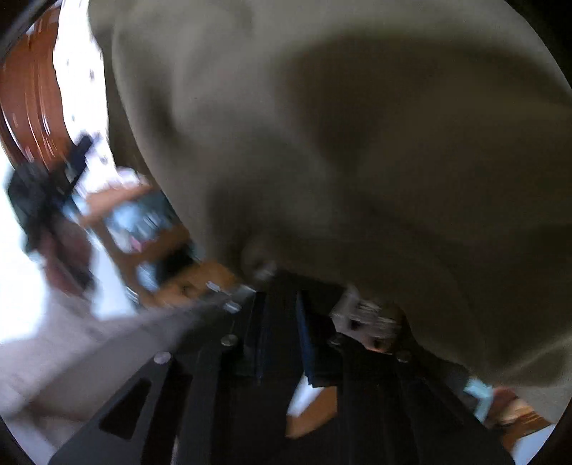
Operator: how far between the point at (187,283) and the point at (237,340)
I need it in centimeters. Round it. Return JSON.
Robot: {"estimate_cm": 63}
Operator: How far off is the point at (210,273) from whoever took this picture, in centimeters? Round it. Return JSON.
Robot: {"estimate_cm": 68}
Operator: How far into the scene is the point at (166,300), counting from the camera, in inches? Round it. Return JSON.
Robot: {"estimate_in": 24}
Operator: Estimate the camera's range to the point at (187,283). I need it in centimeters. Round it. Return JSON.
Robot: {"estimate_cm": 64}
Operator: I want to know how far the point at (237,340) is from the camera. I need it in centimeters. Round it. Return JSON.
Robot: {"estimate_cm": 8}
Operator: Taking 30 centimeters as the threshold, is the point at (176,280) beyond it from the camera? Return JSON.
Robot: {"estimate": true}
